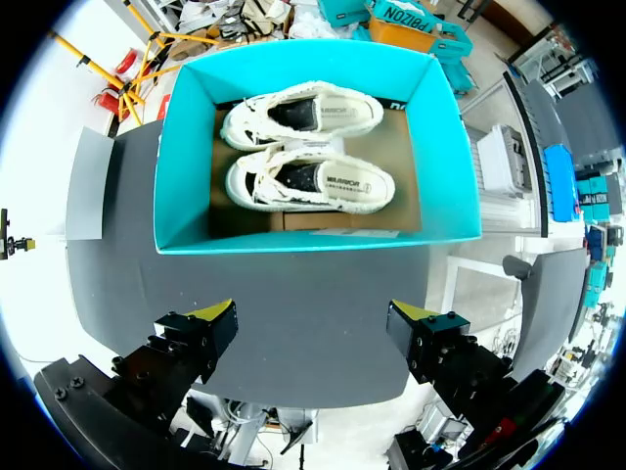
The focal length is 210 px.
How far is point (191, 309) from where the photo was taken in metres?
0.349

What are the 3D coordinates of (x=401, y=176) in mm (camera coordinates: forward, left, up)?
(340, -157, 101)

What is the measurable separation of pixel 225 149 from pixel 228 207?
0.110 metres

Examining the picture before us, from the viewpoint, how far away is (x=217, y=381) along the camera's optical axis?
0.351 meters

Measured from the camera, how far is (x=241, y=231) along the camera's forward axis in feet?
1.115

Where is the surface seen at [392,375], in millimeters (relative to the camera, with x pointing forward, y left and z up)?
(357, -176, -318)

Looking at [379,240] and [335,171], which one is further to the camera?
[335,171]

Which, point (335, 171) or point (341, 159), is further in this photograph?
point (335, 171)

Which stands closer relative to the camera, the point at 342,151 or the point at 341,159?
the point at 341,159

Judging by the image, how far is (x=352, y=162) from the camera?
0.274 m

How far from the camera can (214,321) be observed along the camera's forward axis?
0.085 meters

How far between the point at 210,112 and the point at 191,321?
382 mm

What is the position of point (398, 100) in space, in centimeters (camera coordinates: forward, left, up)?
(31.0, -16.0, 25.2)

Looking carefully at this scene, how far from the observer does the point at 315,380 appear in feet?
1.162

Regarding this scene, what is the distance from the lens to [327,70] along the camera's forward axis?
0.253 metres

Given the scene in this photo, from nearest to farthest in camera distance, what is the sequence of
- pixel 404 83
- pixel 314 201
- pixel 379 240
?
pixel 379 240
pixel 314 201
pixel 404 83

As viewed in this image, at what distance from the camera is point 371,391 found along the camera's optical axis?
358 mm

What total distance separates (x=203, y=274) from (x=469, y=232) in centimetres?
44.3

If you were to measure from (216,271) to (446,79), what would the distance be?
0.506 metres

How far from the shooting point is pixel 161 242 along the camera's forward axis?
20.1 cm

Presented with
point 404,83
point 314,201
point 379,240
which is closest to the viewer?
point 379,240

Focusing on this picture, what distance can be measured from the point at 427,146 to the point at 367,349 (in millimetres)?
390

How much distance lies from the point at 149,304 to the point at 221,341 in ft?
1.446
